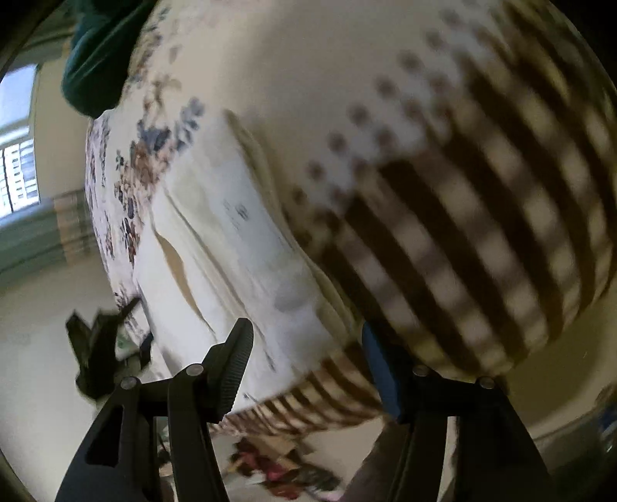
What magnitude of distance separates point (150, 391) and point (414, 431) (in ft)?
0.27

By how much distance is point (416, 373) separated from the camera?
0.222 feet

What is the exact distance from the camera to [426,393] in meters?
0.06

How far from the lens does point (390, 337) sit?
0.09 meters

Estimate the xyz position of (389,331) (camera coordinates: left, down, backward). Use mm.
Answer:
(-33, 27, -86)

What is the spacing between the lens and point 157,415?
56mm

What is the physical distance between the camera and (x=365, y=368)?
10.2cm

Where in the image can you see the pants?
[231, 270]

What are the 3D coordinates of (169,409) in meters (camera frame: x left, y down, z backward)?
(0.040, 0.042, -0.050)

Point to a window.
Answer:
(17,155)

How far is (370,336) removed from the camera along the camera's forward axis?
91 mm

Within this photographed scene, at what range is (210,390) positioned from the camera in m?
0.07

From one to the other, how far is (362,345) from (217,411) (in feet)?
0.21

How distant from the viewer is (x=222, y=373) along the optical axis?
2.90 inches
